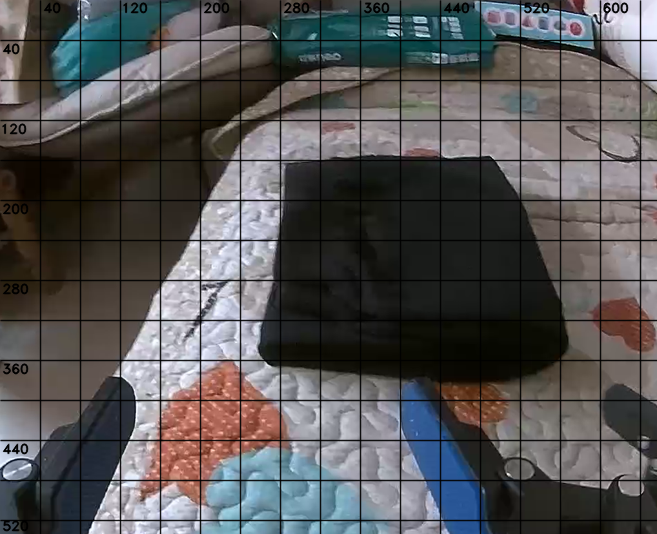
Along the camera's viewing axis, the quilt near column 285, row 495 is 20.0 cm out.
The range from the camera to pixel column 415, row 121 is 51.5 cm.
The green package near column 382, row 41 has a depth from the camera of 54.0 cm.
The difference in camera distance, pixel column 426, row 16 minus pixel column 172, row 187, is -55.0 cm.
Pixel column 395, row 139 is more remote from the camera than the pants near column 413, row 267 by 21.6 cm.
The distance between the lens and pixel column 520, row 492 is 6.7 cm.
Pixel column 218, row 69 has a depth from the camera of 53.6 cm.
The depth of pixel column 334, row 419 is 23.3 cm.
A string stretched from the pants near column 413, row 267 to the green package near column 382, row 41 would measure 42.6 cm.
